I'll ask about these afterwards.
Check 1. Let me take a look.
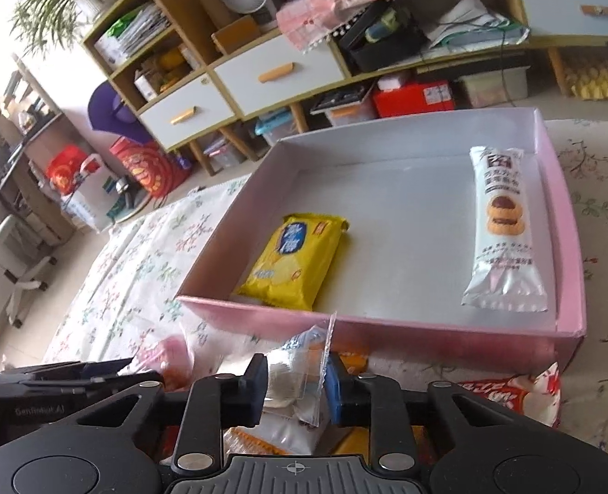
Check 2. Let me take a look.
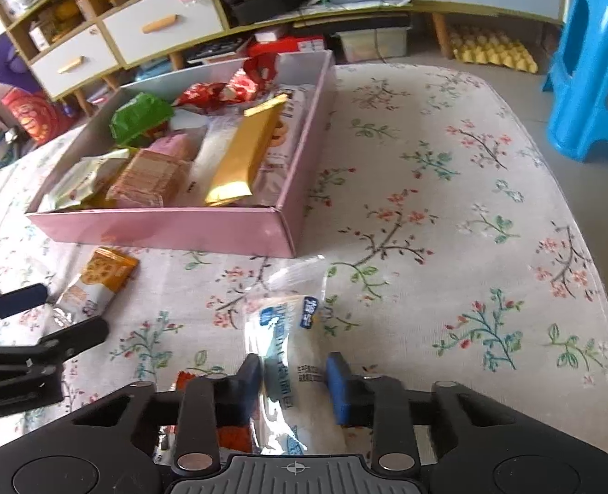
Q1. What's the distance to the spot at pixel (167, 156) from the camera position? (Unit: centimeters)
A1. 22.0cm

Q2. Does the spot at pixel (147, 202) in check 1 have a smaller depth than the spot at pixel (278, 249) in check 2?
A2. No

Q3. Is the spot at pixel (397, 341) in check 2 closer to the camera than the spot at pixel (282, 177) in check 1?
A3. Yes

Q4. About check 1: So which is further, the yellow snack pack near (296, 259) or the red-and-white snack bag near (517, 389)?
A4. The yellow snack pack

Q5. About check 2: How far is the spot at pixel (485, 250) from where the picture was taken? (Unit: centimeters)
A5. 18.3cm

